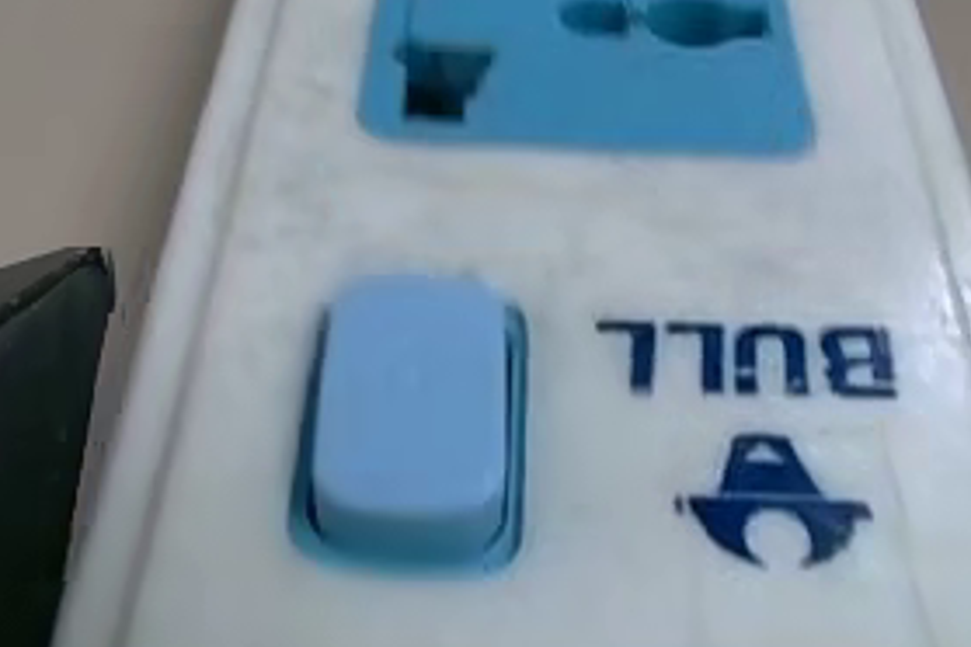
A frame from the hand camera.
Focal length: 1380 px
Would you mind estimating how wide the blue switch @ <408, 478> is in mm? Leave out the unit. 11
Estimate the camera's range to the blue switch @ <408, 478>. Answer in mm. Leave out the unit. 73
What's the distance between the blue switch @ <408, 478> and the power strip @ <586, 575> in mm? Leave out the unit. 11
